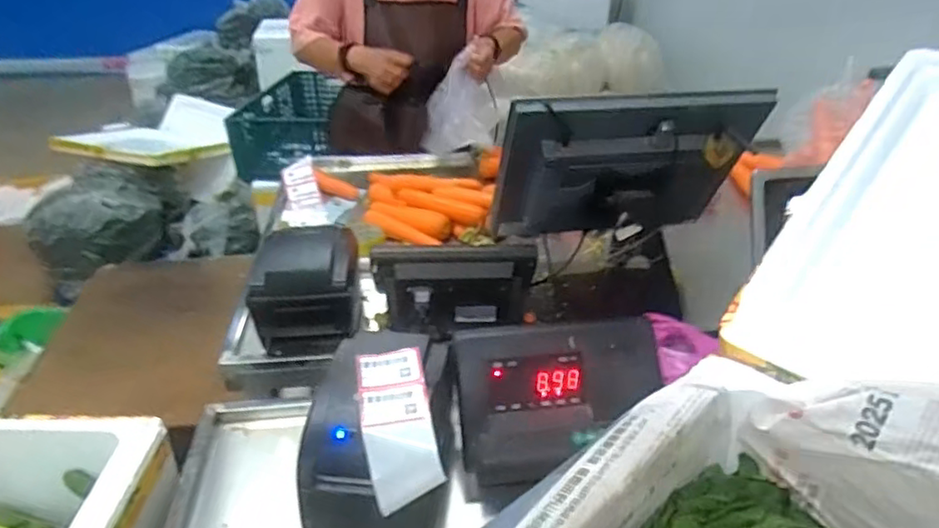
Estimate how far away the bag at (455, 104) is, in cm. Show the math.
Opposite edges: (471, 41), (458, 150)
Physical size: about 25.1 cm
Size in pixels = sqrt((471 - 458)^2 + (150 - 41)^2) = 110 px
Focal length: about 650 px
Depth = focal length * physical size / size in pixels = 650 * 25.1 / 110 = 148.3 cm
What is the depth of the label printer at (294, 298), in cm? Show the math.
Opposite edges: (301, 227), (301, 355)
Physical size: about 19.8 cm
Size in pixels = 355 - 227 = 128 px
Depth = focal length * physical size / size in pixels = 650 * 19.8 / 128 = 100.5 cm
